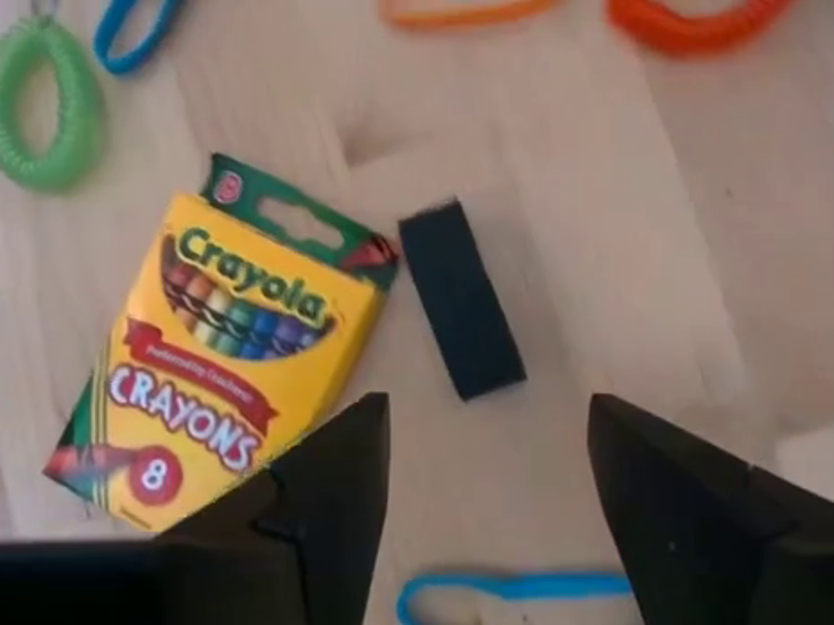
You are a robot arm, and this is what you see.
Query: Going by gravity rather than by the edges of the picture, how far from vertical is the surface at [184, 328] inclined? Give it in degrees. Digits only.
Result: 88
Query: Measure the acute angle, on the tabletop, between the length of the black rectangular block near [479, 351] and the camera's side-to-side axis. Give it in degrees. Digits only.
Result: 69
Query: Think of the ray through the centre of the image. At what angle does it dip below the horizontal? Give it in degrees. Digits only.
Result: 80
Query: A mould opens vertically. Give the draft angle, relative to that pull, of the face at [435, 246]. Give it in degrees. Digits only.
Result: 86
